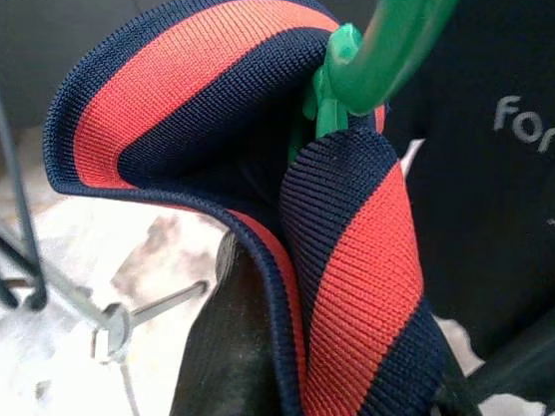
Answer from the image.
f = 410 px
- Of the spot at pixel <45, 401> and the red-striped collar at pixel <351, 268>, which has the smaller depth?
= red-striped collar at pixel <351, 268>
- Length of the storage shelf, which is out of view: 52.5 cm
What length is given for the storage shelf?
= The storage shelf's length is given as 52.5 cm.
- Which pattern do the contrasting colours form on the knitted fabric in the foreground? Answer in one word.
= Stripes
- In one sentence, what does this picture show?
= A close-up of a ribbed, collar-like piece of navy and red fabric hanging from something green, with dark material and a pale, blotchy surface behind it.
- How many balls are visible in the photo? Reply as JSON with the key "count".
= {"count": 0}
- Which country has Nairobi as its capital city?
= Nairobi is the capital of Kenya.
